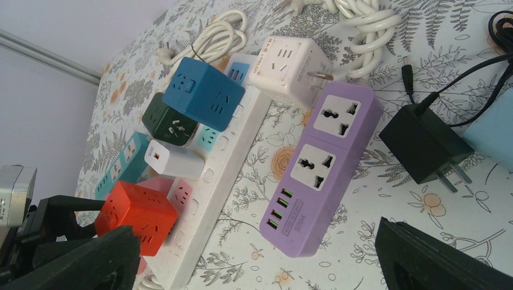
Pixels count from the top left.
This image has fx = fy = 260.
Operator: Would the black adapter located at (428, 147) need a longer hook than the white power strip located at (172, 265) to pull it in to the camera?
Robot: no
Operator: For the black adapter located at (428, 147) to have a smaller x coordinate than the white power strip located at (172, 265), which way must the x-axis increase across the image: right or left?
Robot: left
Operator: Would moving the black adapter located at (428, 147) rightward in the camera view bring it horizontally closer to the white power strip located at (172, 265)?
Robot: no
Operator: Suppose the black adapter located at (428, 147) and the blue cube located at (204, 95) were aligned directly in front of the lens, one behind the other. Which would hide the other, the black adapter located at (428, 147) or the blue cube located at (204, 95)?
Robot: the black adapter
